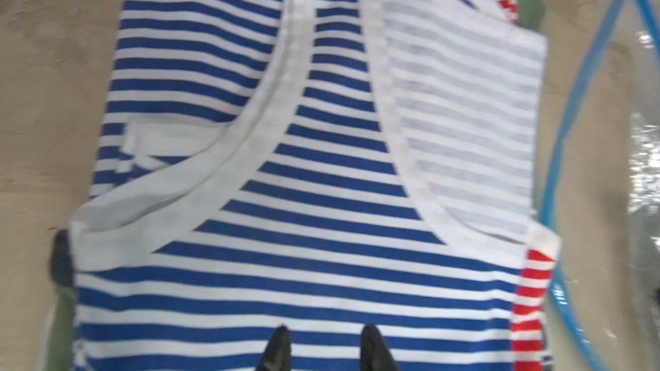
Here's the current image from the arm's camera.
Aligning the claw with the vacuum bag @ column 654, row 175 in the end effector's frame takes 26.1cm to the right and 5.7cm down.
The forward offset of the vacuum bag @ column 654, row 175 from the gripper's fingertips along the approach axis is 17.3cm.
